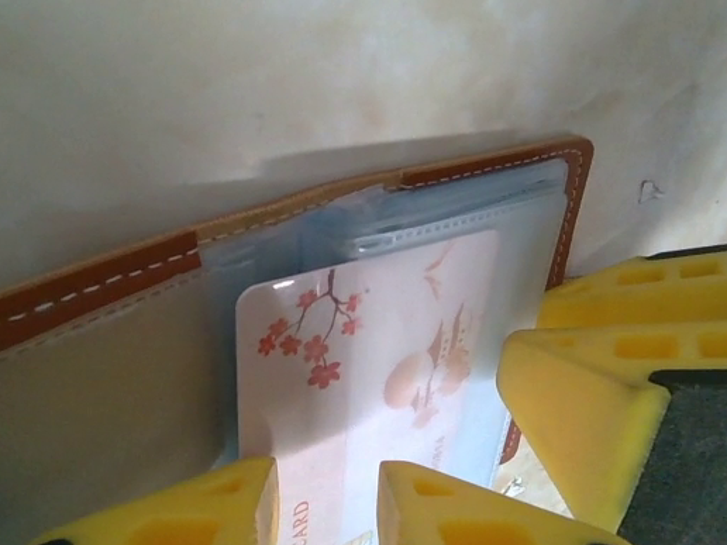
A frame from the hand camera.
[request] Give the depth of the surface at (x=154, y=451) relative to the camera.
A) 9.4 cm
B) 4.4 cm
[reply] A
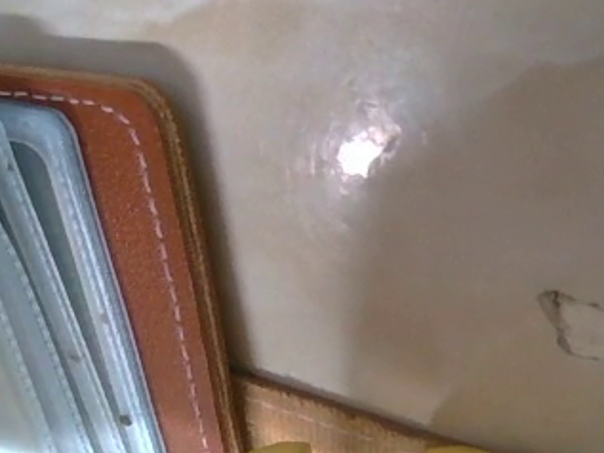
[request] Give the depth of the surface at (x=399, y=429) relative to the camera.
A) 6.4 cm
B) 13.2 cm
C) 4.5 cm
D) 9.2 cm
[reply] D
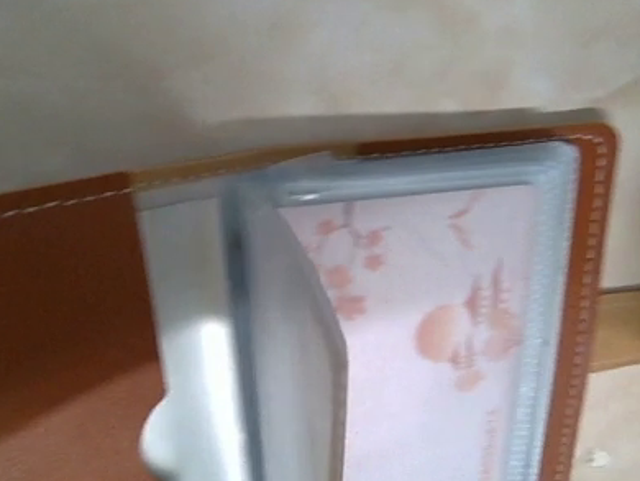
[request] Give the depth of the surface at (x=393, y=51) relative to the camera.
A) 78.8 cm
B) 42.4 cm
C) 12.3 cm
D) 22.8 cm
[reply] C
